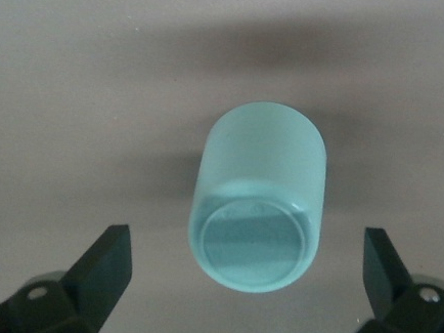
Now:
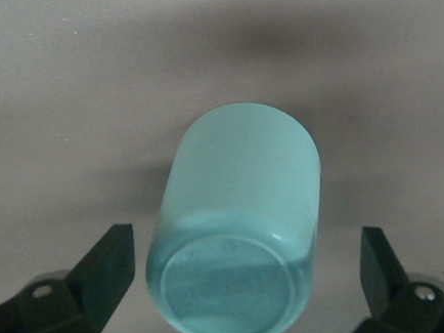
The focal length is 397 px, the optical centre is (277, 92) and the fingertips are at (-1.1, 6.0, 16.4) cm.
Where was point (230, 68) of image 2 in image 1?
[257, 72]
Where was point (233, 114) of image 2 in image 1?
[257, 109]
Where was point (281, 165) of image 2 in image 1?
[298, 153]
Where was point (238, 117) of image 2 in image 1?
[262, 112]
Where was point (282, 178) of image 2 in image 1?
[299, 163]
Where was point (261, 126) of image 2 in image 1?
[281, 120]
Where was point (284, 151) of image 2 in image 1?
[300, 141]
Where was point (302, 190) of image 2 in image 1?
[313, 174]
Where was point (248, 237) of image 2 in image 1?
[273, 203]
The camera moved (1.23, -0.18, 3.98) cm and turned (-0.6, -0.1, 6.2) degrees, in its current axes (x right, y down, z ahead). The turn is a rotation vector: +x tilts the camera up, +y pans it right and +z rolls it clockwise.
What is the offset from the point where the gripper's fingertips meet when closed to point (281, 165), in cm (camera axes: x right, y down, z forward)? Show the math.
Match in image 1: (298, 153)
Lens distortion: small
Corrected for the turn = (298, 153) rotated by (0.6, 0.1, -6.2) degrees = (305, 146)
Disparity in x = 305 - 281 = 24 px
Pixels from centre = 305 - 277 = 28 px
Depth = (focal length · move right - pixels from centre · move ahead) / disparity = (397 · 1.23 - 28 · 3.98) / 24 = (488.31 - 111.44) / 24 = 376.87 / 24 = 15.7 cm
Right of the camera = (x - centre x) · depth / focal length = (281 - 277) · 15.7 / 397 = 0.2 cm
Down from the camera = (y - centre y) · depth / focal length = (165 - 92) · 15.7 / 397 = 2.9 cm
Offset = (right, down, depth) - fingertips = (0.2, 2.9, 15.7) - (-1.1, 6.0, 16.4) = (1.3, -3.1, -0.7) cm
Between the fingers? no
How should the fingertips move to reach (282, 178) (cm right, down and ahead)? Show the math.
Match in image 1: (299, 163)
Lens distortion: small
Corrected for the turn = (299, 163) rotated by (0.6, 0.1, -6.2) degrees = (307, 156)
Disparity in x = 307 - 282 = 25 px
Pixels from centre = 307 - 277 = 30 px
Depth = (focal length · move right - pixels from centre · move ahead) / disparity = (397 · 1.23 - 30 · 3.98) / 25 = (488.31 - 119.4) / 25 = 368.91 / 25 = 14.8 cm
Right of the camera = (x - centre x) · depth / focal length = (282 - 277) · 14.8 / 397 = 0.2 cm
Down from the camera = (y - centre y) · depth / focal length = (178 - 92) · 14.8 / 397 = 3.2 cm
Offset = (right, down, depth) - fingertips = (0.2, 3.2, 14.8) - (-1.1, 6.0, 16.4) = (1.3, -2.8, -1.6) cm
Between the fingers? no
